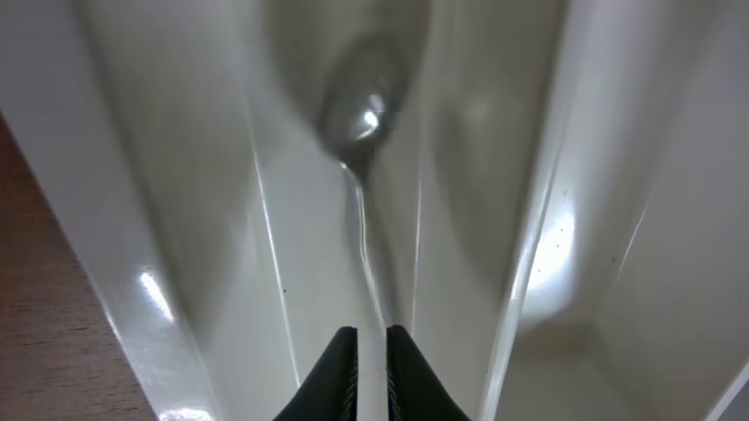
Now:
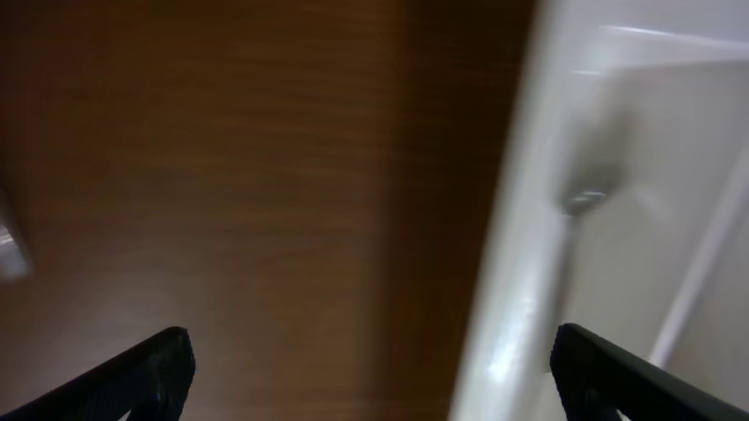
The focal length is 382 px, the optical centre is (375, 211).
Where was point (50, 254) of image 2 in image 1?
out of view
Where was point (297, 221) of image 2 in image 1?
out of view
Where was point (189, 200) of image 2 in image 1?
out of view
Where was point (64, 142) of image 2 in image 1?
out of view
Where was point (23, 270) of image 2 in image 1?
out of view
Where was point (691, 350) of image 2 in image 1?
[608, 330]
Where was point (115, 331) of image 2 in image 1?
out of view
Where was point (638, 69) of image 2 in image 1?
out of view
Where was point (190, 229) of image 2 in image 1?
out of view
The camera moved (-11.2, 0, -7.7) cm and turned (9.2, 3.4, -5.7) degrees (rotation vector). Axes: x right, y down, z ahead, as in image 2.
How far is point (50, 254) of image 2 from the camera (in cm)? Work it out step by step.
Match in image 1: out of view, so can't triangulate
Estimated depth ≈ 17.9 cm
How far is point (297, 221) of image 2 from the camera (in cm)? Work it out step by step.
Match in image 1: out of view, so can't triangulate
Estimated depth ≈ 18.7 cm
